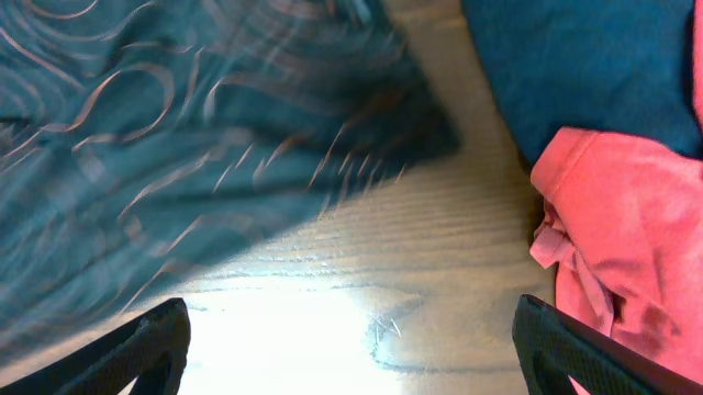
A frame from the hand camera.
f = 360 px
the depth at the surface at (443,159)?
=> 9.3 in
Depth to the surface at (423,199), please.
=> 9.3 in
Estimate how far from the lens the surface at (444,228) is.
=> 9.3 in
What's the straight distance from the surface at (423,199) over to the surface at (443,159)?
=> 1.2 in
Is the surface at (214,101) less than 20 in out from the lens? (Y/N)
=> Y
Less than 14 in from the camera: is that where the surface at (151,68) is? (Y/N)
=> Y
